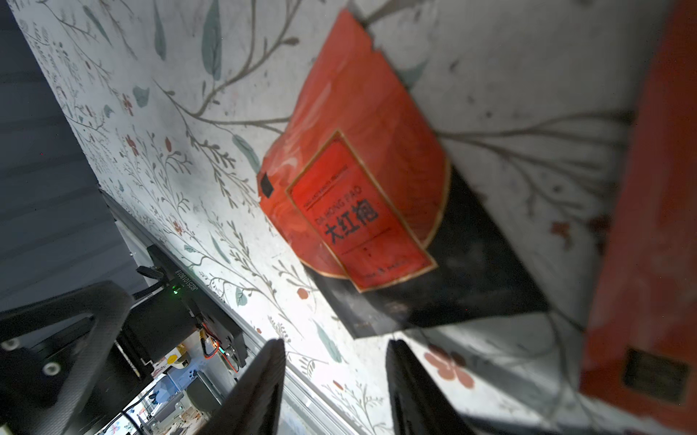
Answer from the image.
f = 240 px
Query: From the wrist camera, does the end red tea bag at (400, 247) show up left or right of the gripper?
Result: Right
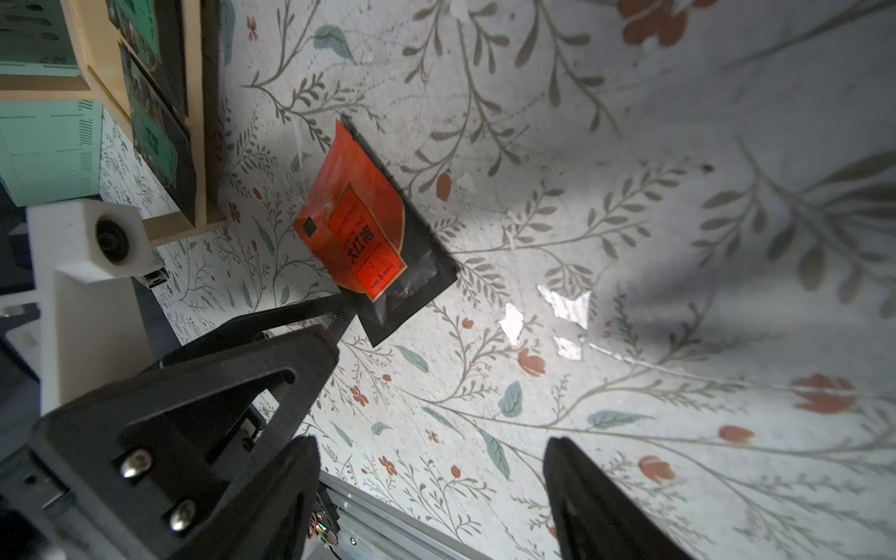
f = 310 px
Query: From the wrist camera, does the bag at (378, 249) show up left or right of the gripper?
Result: Left
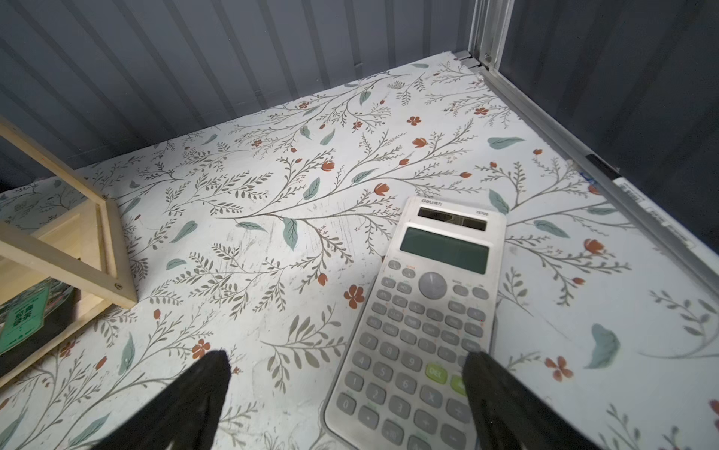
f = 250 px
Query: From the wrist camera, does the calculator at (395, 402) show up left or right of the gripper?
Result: Right
